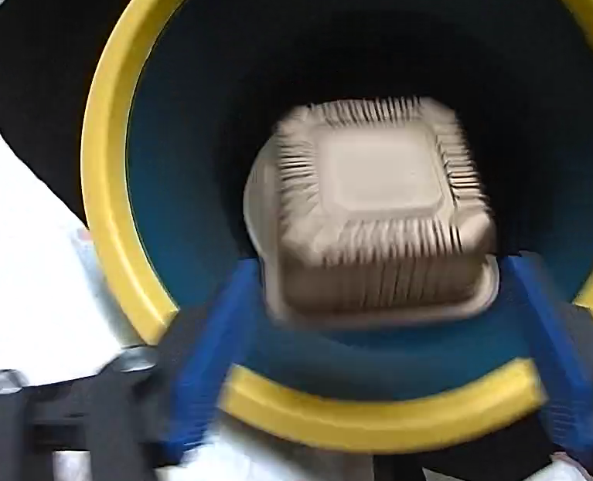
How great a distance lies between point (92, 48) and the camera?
86.1cm

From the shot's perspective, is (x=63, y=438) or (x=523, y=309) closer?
(x=63, y=438)

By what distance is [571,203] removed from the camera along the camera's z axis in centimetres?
20.3

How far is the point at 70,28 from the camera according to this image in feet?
2.851

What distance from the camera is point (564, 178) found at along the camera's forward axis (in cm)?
21.1

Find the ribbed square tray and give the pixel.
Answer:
[380,225]

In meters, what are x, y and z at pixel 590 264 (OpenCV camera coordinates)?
(0.125, 0.015, 0.177)

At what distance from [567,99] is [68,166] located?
89.0 centimetres

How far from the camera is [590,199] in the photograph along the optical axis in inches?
7.51

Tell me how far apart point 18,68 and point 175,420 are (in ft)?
3.541

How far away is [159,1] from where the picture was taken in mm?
187

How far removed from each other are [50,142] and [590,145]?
3.104ft

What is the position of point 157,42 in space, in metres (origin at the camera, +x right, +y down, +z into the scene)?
(-0.068, -0.088, 0.201)

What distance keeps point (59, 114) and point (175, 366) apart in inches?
37.23

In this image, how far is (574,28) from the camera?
0.185 m

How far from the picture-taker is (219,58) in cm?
22.9
